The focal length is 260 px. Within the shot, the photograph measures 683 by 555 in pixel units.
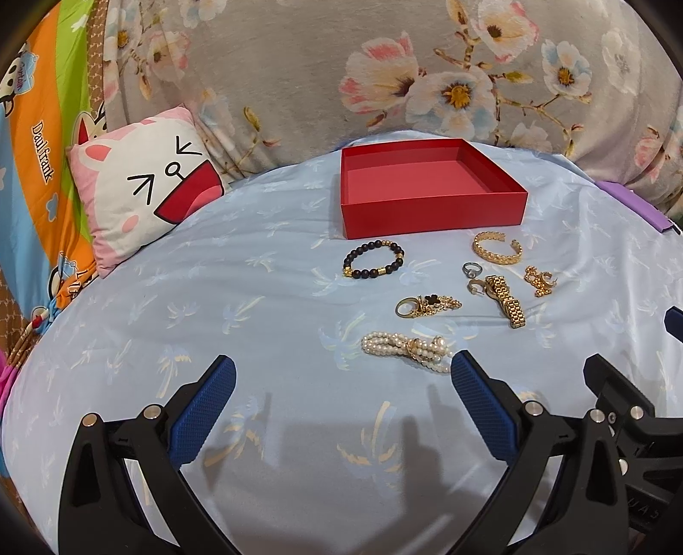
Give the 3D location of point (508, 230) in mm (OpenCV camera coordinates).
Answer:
(214, -61, 286)

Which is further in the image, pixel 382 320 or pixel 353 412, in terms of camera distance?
pixel 382 320

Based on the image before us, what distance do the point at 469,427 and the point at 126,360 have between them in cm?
30.1

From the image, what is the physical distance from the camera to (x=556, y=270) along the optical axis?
0.211 meters

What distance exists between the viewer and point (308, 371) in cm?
17.4

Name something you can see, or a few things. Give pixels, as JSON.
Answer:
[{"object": "pearl bracelet", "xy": [407, 348]}]

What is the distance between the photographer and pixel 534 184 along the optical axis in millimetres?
368

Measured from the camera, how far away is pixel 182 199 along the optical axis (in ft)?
1.520

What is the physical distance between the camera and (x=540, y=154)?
45.6 cm

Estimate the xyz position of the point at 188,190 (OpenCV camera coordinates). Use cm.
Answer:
(-32.5, -18.5, 47.2)

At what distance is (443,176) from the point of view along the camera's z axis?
412 millimetres

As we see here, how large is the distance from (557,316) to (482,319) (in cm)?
7.3

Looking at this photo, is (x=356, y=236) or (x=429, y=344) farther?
(x=356, y=236)

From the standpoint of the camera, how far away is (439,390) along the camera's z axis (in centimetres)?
14.7

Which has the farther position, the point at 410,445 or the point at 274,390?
the point at 274,390

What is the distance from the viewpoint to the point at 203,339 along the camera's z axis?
0.690 feet

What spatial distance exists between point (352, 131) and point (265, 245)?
1.254ft

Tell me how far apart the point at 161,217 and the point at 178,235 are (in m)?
0.063
